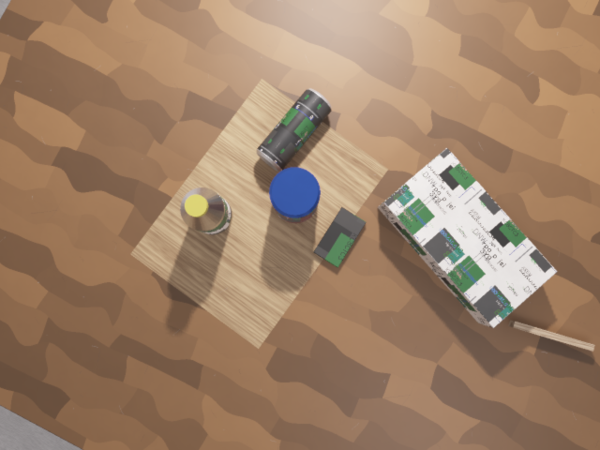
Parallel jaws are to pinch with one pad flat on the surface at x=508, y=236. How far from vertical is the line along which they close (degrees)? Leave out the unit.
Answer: 0
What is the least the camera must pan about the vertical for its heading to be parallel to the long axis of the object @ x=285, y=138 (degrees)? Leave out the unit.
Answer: 42
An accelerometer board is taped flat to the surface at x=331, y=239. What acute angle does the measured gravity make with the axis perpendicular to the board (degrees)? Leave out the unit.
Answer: 0
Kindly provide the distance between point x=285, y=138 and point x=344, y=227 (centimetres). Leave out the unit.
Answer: 17.0
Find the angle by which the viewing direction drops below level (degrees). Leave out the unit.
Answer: 86
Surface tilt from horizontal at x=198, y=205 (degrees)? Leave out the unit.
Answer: 0
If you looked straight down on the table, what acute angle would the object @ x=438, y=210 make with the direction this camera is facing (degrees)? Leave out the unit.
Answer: 38
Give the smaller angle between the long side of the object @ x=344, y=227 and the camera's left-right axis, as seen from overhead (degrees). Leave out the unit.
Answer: 58
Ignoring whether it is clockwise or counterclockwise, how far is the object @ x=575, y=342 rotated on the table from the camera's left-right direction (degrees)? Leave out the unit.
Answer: 17
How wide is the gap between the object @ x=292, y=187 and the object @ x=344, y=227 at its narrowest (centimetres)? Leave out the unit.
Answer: 3.2
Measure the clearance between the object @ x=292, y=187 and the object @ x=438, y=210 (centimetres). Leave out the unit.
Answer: 9.7
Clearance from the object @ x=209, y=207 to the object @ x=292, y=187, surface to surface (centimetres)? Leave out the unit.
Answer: 6.7
